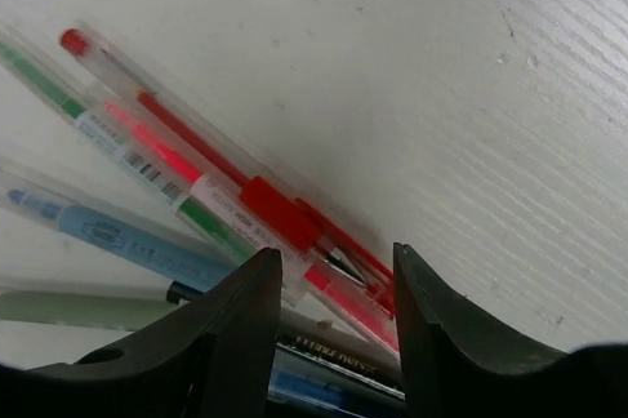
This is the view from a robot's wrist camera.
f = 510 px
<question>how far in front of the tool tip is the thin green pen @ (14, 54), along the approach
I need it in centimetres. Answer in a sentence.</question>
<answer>Looking down the gripper's axis, the fingertips are behind the thin green pen @ (14, 54) by 7.9 cm.</answer>
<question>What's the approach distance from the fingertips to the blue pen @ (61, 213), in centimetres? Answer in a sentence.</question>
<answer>The axial distance from the jaws to the blue pen @ (61, 213) is 3.5 cm.</answer>
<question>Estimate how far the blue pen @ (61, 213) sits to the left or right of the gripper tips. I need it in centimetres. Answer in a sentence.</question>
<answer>Centering the tool tip on the blue pen @ (61, 213) calls for a sideways translation of 10.5 cm to the left.</answer>
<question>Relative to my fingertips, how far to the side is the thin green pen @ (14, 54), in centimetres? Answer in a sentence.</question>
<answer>The side-to-side move that centers the gripper on the thin green pen @ (14, 54) is 12.1 cm to the left.</answer>
